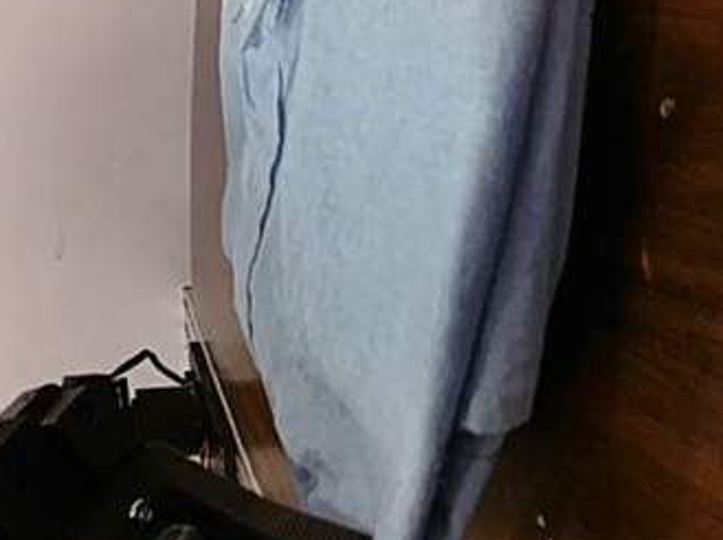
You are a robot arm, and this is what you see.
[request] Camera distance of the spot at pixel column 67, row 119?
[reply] 0.719 m
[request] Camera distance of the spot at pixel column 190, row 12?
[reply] 0.728 m
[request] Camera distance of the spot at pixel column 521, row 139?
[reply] 0.106 m
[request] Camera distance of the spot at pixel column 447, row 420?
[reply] 0.119 m
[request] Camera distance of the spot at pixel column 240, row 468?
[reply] 0.534 m
